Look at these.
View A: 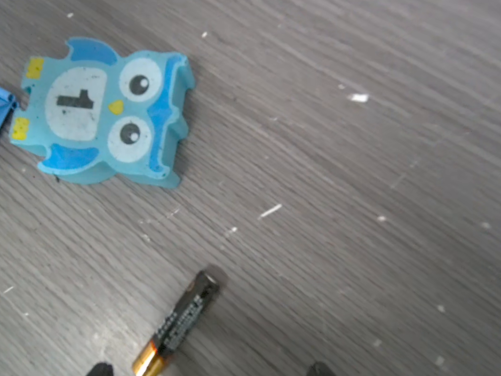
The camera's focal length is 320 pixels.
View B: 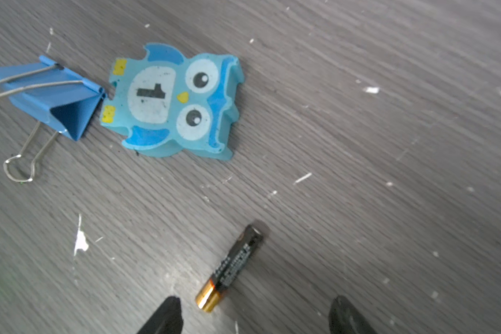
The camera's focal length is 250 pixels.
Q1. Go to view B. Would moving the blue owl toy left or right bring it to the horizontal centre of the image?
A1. right

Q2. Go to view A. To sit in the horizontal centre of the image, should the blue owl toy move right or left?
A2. right

